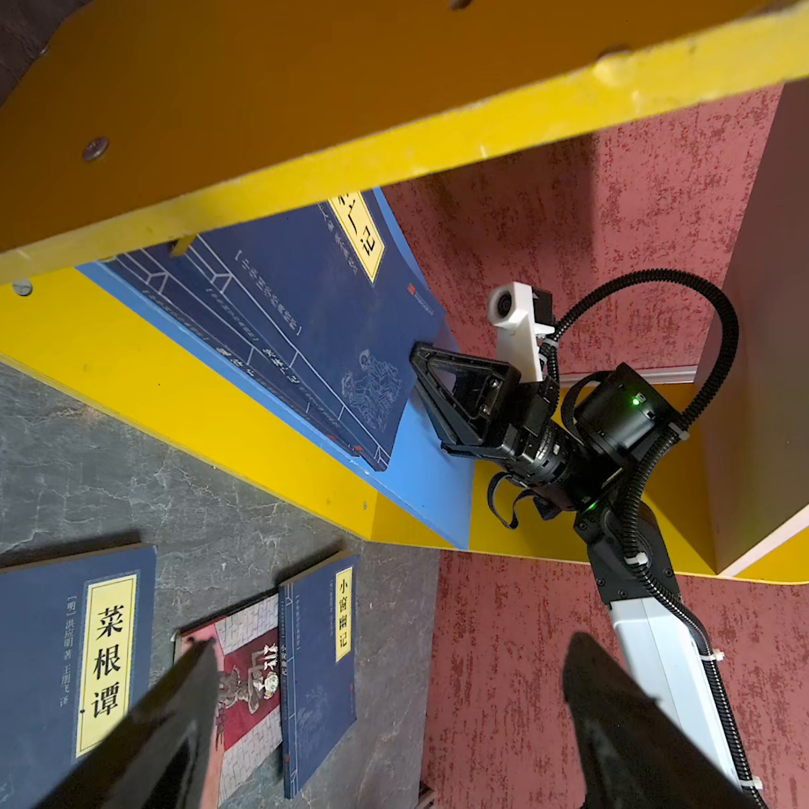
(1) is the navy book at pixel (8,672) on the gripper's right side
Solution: no
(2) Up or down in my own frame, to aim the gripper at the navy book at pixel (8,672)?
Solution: It's down in the gripper's frame.
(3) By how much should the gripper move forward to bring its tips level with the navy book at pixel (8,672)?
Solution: Looks like 0.093 meters.
